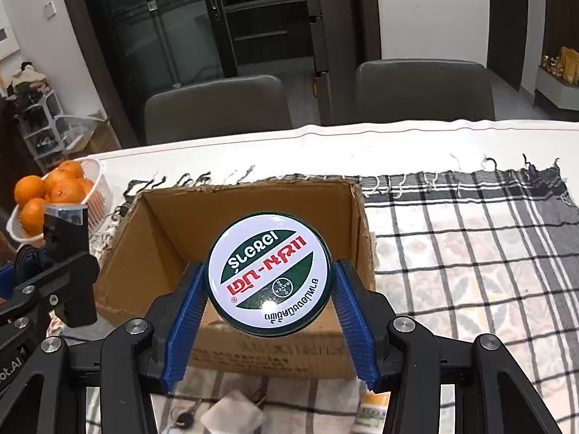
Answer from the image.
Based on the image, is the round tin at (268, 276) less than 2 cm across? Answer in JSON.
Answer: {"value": false}
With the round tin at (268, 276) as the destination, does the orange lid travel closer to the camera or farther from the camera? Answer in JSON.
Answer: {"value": "closer"}
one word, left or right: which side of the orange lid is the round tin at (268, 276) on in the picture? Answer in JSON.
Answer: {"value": "left"}
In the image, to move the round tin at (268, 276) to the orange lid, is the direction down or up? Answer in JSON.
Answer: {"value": "down"}
